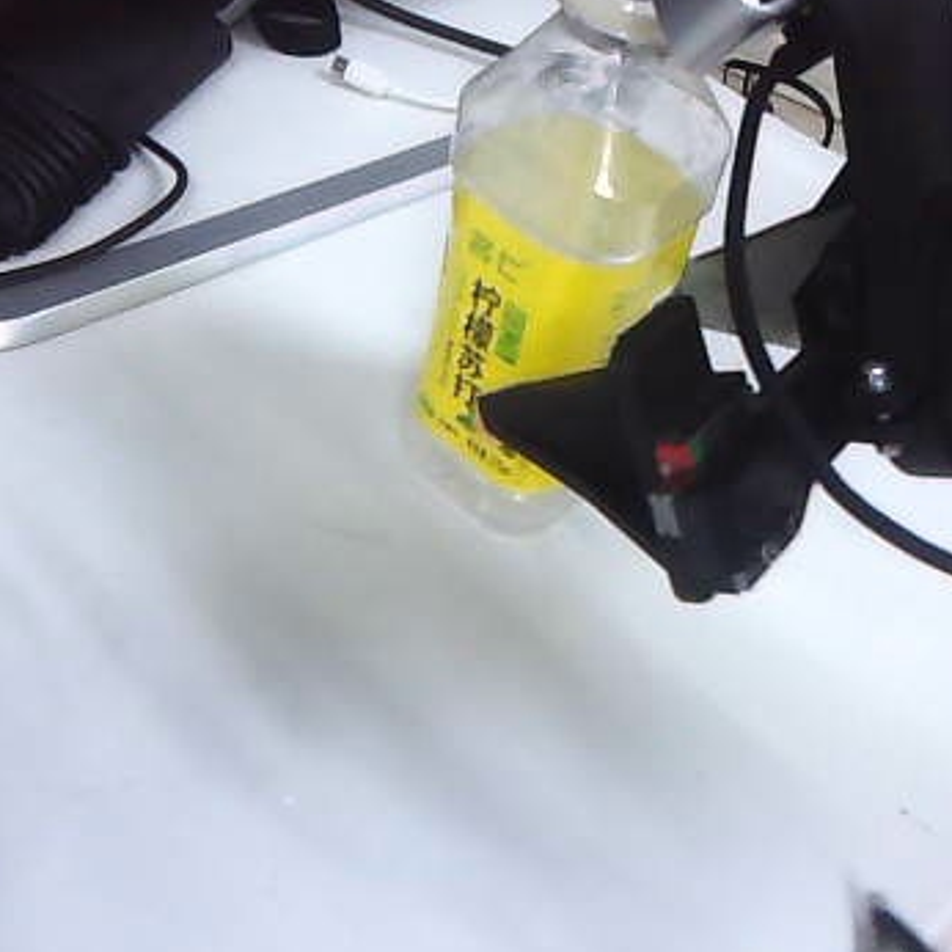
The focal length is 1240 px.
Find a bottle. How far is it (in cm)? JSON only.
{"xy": [590, 147], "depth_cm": 27.8}
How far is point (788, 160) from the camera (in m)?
0.543
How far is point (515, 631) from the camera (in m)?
0.347
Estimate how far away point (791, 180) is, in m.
0.533
